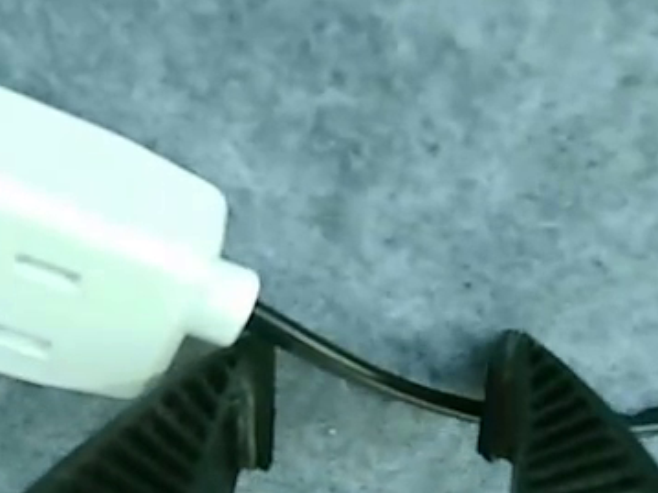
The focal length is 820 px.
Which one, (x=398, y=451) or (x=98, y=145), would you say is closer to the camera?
(x=98, y=145)

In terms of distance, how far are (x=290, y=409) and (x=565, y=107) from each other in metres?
0.062

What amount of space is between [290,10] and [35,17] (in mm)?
30

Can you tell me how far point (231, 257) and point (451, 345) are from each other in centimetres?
3.5

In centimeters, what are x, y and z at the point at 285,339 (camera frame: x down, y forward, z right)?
(1.4, 12.1, -0.6)

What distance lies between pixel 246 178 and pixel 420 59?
28mm

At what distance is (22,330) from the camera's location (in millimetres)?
106

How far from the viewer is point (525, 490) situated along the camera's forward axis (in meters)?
0.093

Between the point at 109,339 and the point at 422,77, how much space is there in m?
0.052

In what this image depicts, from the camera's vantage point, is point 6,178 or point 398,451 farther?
point 398,451

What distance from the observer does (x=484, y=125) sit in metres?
0.104

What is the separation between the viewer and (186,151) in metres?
0.107

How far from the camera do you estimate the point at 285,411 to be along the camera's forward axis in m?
0.131

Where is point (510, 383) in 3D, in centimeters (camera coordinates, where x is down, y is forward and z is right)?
(1.8, 10.8, 2.3)

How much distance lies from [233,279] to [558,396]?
0.144 feet

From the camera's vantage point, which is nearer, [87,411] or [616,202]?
[616,202]

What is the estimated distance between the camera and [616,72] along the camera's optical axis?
0.328ft

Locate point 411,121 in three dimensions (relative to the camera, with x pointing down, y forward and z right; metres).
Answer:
(-0.016, 0.104, 0.010)

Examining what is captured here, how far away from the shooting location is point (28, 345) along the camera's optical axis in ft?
0.354

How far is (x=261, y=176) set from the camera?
109 mm

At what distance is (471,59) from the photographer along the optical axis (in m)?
0.100
